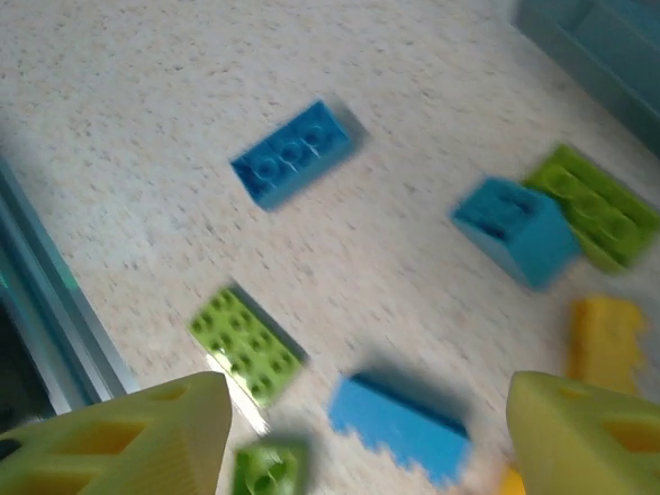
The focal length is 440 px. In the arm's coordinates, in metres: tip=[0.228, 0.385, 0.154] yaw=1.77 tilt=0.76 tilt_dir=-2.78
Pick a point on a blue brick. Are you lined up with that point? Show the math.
Blue brick: pixel (399, 425)
Spot straight below the gripper: (408, 373)
Gap right in the picture ≈ -0.003 m
Gap up in the picture ≈ -0.022 m
Picture right, in the arm's axes = (cos(yaw), sin(yaw)) = (cos(1.77), sin(1.77)) = (-0.198, 0.980)
Picture up, in the arm's axes = (-sin(yaw), cos(yaw)) = (-0.980, -0.198)
Move = gap right · picture right + gap up · picture up = -0.003 · (-0.198, 0.980) + (-0.022) · (-0.980, -0.198) = (0.022, 0.001) m
New position = tip + move = (0.228, 0.385) + (0.022, 0.001) = (0.250, 0.386) m
Distance to move = √(0.022² + 0.001²) = 0.022 m
Lined up (within 0.02 m)? 0.022 ≥ 0.02, so no
